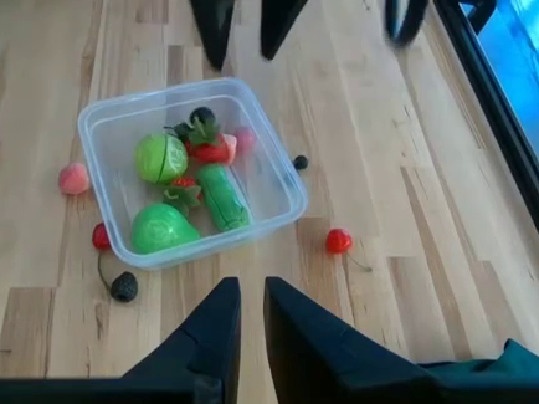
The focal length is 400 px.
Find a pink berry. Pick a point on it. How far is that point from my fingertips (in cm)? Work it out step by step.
Where the fingertips would meet: pixel (254, 294), depth ≈ 10.9 cm
Pink berry: pixel (72, 178), depth ≈ 39.2 cm
Ahead = object depth - fingertip depth = 39.2 - 10.9 = 28.3 cm
Right of the fingertips ≈ -14.9 cm
Down from the fingertips ≈ -6.4 cm
Total distance = √(ahead² + right² + down²) = √(28.3² + (-14.9)² + (-6.4)²) = 32.6 cm
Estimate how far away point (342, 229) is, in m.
0.399
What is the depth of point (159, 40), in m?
0.510
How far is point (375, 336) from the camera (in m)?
0.368
